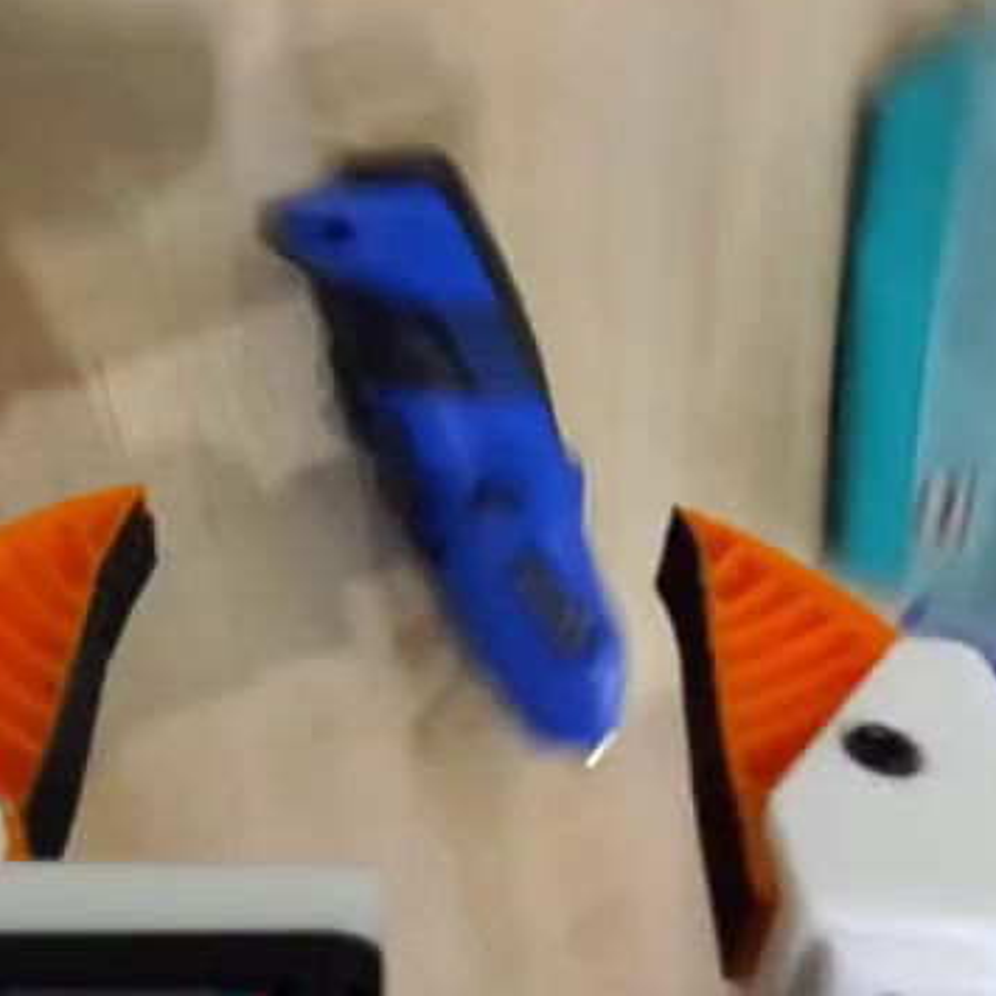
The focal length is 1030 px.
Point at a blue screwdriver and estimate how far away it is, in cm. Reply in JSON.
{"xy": [475, 506], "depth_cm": 26.7}
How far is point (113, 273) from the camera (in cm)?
23.6
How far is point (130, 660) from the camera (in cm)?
27.3
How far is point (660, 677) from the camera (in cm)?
39.9
